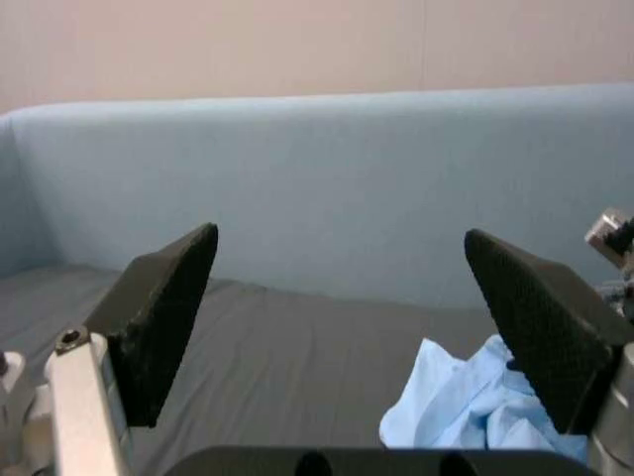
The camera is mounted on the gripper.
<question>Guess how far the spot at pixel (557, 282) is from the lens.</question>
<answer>Approximately 0.089 m</answer>
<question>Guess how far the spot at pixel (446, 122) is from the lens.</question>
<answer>Approximately 0.572 m</answer>
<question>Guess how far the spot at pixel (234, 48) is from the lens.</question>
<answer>Approximately 0.862 m</answer>
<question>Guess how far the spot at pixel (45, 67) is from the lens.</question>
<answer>Approximately 0.986 m</answer>
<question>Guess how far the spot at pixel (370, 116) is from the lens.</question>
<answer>Approximately 0.597 m</answer>
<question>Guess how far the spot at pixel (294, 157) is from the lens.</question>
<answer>Approximately 0.640 m</answer>
